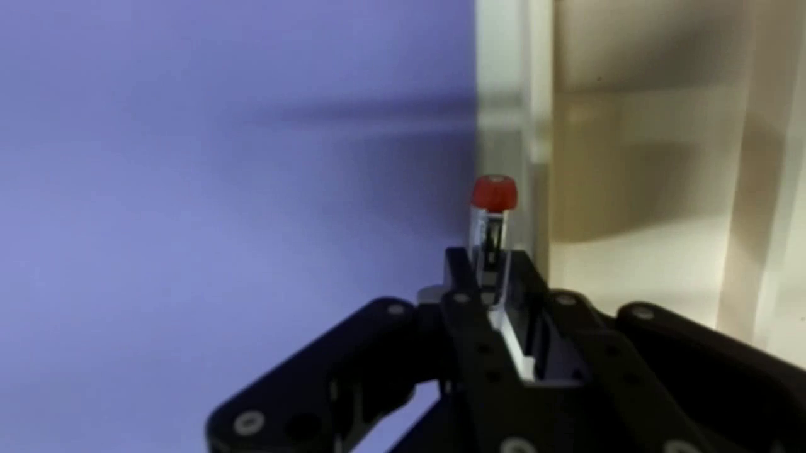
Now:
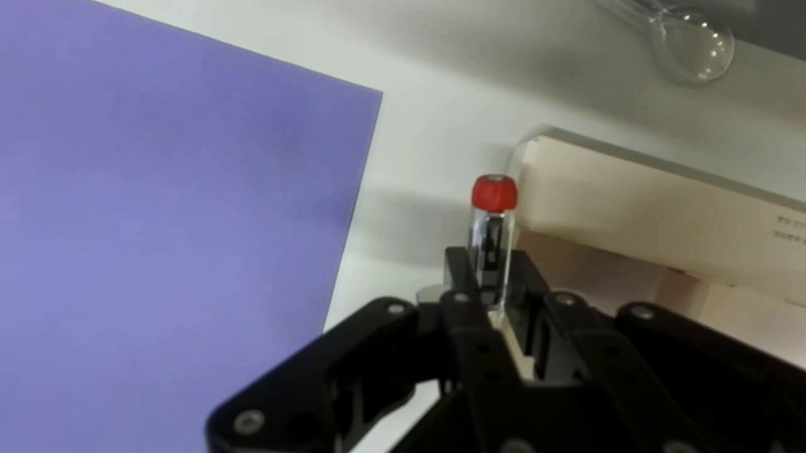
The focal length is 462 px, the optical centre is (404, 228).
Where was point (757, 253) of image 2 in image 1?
out of view
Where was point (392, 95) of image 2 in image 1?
out of view
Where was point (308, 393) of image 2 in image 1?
on the gripper
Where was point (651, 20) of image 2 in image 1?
out of view
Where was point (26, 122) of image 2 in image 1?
[107, 30]
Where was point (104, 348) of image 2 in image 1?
[269, 244]
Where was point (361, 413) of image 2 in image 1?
on the gripper
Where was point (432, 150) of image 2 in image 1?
out of view
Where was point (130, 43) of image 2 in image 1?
out of view
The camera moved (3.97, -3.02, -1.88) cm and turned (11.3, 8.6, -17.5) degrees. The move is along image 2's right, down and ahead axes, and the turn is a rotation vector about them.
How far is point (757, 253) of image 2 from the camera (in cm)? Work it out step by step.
In image 1: out of view, so can't triangulate
Estimated depth ≈ 19.3 cm
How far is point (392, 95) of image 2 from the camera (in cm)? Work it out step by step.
In image 1: out of view, so can't triangulate
Estimated depth ≈ 19.6 cm
